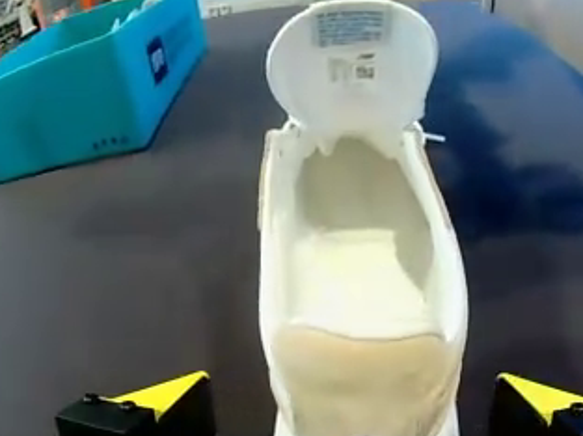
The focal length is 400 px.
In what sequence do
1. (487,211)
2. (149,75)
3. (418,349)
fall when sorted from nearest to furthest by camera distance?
1. (418,349)
2. (487,211)
3. (149,75)

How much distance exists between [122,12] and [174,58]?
25.9 centimetres

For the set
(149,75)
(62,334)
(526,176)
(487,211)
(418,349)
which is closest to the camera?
(418,349)

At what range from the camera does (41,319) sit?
0.264 meters

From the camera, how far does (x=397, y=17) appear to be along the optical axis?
140 mm

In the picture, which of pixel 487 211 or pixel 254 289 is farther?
pixel 487 211

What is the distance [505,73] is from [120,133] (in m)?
0.521

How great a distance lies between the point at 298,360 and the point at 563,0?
2.533 m

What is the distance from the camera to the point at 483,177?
12.42 inches

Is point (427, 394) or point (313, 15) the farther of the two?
point (313, 15)

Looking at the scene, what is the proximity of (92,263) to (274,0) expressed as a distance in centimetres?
156.6

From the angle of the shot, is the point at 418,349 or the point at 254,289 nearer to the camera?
the point at 418,349

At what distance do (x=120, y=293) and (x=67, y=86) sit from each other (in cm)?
24.5

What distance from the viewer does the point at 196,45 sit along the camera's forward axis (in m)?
0.628

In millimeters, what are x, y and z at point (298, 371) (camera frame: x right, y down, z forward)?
(1, 43, 105)

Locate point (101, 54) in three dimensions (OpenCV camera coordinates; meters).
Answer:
(-0.199, -0.163, 0.344)

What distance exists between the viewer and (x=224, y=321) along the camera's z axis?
245 millimetres

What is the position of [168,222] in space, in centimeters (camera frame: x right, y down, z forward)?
(-10.5, 0.3, 32.5)

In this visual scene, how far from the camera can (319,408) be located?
107 millimetres

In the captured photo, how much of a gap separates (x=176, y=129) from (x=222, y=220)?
0.190 metres

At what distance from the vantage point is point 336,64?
15.4 centimetres

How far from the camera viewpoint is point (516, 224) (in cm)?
27.1

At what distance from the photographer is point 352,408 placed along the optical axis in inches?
4.11
